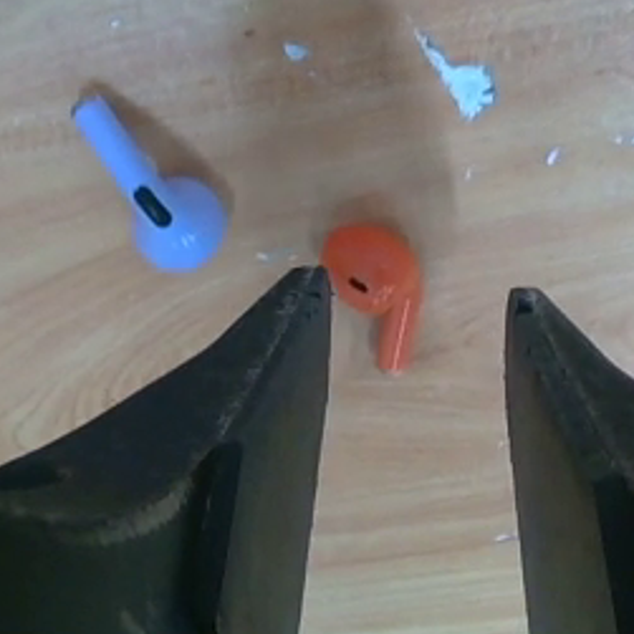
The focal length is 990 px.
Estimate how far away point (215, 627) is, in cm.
7.3
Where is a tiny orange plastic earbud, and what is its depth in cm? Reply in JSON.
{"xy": [375, 266], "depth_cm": 17.4}
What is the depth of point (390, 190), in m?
0.173
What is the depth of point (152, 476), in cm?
7.4
